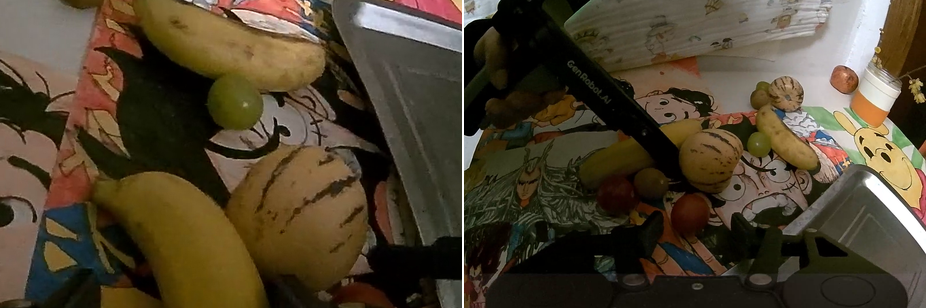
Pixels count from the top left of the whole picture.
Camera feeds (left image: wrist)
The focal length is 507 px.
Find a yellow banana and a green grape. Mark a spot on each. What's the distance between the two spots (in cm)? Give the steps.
Yellow banana: pixel (208, 290), depth: about 14.5 cm
Green grape: pixel (235, 103), depth: about 21.6 cm
Offset in the image plane: about 6.4 cm
Depth offset = 21.6 - 14.5 = 7.1 cm
Total distance = sqrt(offset in the image plane^2 + depth offset^2) = sqrt(6.4^2 + 7.1^2) = 9.6 cm
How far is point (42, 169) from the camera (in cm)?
18.1
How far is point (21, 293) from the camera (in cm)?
15.3
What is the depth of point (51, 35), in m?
0.218
